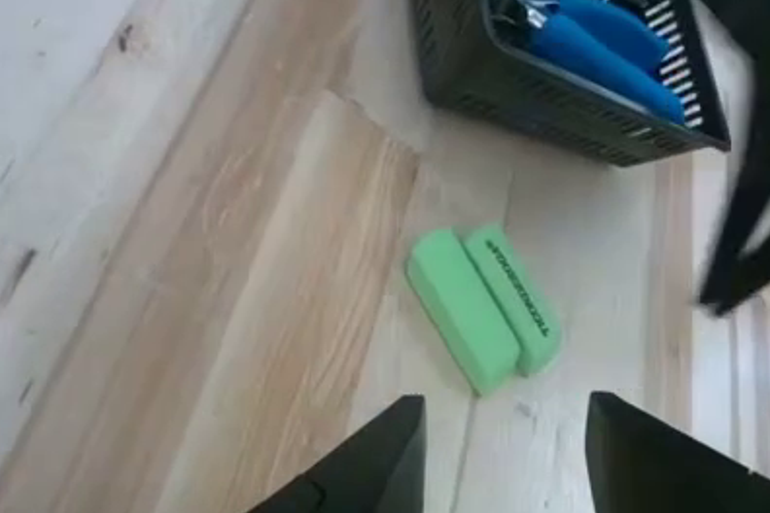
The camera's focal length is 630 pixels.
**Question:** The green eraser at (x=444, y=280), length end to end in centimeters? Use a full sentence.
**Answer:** Tip to tip, the green eraser at (x=444, y=280) measures about 5.8 cm.

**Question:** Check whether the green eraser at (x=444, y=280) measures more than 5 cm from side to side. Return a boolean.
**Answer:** false

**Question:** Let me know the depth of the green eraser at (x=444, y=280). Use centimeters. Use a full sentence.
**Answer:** From the viewpoint of this photo, the green eraser at (x=444, y=280) is 22.1 cm away.

